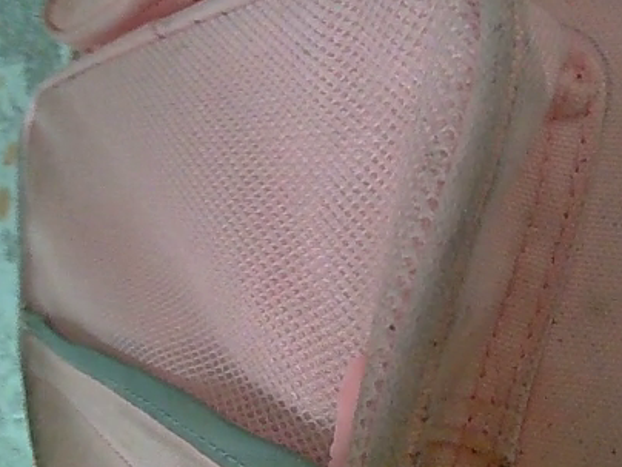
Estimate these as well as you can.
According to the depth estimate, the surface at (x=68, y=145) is 19.9 cm from the camera.
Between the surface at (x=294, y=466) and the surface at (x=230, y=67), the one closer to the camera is the surface at (x=294, y=466).
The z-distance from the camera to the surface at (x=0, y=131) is 49.5 cm.
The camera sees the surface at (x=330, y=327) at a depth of 10.1 cm.
